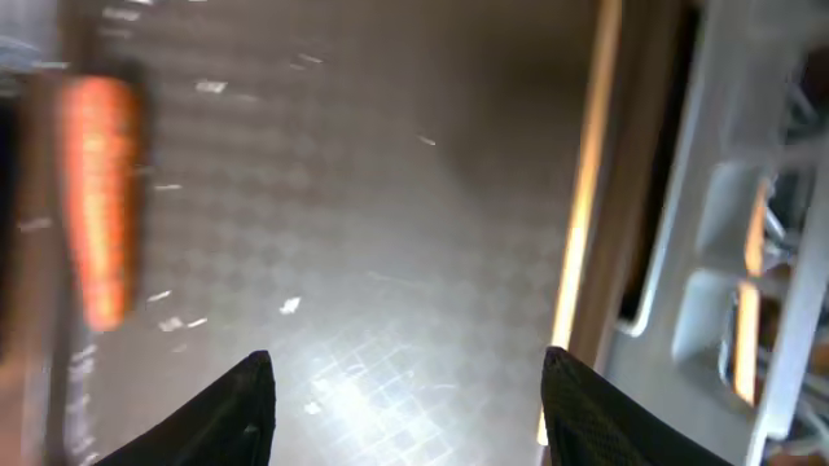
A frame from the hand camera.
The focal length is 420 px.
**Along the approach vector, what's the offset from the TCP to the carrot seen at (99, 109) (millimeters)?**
140 mm

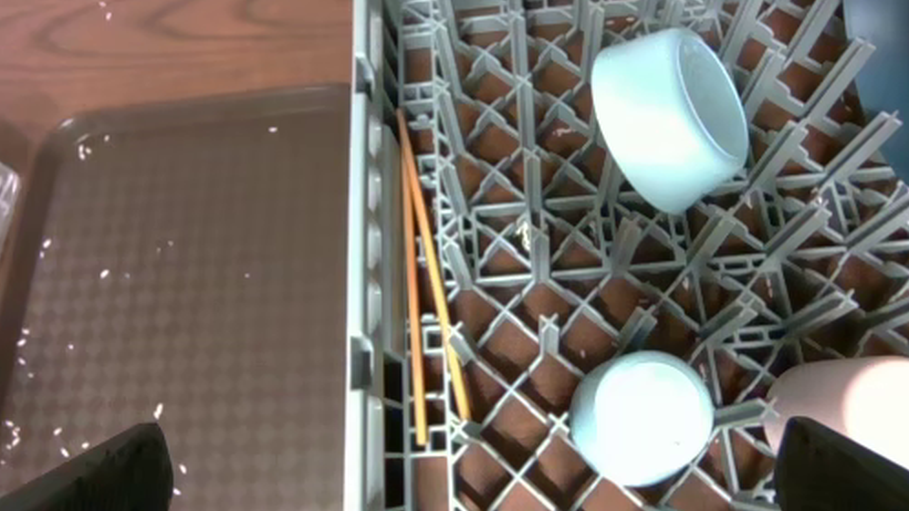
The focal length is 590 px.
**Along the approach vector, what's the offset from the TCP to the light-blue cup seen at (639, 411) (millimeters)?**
160 mm

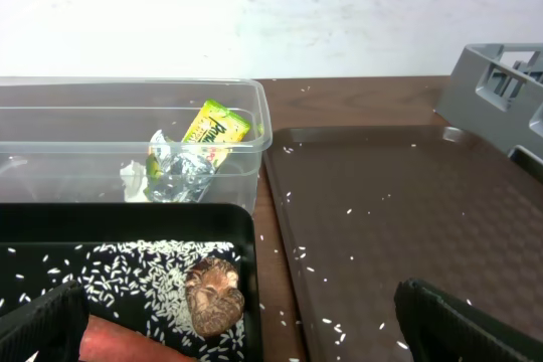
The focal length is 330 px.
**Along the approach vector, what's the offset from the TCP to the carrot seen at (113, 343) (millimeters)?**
66 mm

